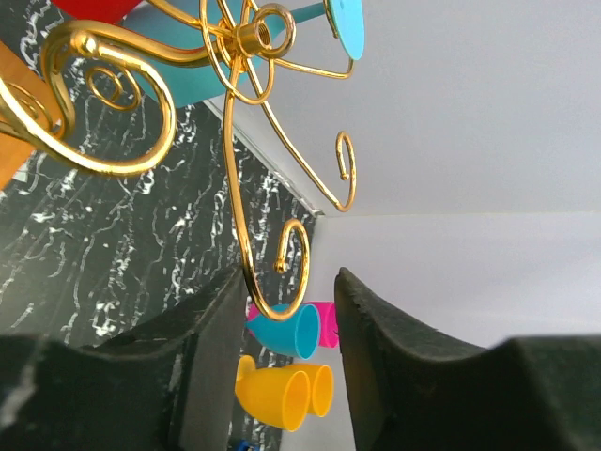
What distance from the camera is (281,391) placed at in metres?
0.51

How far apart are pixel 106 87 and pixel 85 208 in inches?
6.13

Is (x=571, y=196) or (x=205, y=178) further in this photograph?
(x=571, y=196)

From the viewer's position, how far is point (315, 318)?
0.60 meters

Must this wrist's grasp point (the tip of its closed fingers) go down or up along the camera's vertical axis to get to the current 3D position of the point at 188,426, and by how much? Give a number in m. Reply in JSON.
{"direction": "down", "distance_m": 0.019}

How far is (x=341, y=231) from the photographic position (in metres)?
1.03

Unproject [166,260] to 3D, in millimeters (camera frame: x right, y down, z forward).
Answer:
(-186, 48, 537)

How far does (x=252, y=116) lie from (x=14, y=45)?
38.4cm

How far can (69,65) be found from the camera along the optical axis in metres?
0.42

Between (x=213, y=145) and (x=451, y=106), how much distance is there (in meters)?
0.40

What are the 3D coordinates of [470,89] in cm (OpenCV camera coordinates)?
(27.2, -21.3, 56.2)

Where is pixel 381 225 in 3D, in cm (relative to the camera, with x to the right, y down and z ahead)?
(23.4, -0.8, 98.2)

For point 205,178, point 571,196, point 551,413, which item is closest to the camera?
point 551,413

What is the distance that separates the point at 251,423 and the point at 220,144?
1.752 ft

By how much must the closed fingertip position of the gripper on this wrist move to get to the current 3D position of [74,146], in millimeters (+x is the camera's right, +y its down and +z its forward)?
(-251, -113, 270)

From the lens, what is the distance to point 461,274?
2.724ft

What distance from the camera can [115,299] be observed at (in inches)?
18.12

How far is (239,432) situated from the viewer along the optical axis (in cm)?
67.6

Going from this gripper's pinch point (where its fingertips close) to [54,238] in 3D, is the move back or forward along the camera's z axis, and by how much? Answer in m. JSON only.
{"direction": "forward", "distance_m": 0.247}

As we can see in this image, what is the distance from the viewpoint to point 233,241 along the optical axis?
0.68 m

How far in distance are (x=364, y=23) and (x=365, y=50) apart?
4.4 cm

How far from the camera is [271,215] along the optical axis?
2.642ft

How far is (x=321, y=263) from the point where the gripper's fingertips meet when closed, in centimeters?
86.8

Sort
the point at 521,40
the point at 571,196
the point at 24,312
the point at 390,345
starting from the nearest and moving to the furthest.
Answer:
1. the point at 390,345
2. the point at 24,312
3. the point at 521,40
4. the point at 571,196

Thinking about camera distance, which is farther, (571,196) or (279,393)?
(571,196)

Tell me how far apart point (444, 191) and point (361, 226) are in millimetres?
251
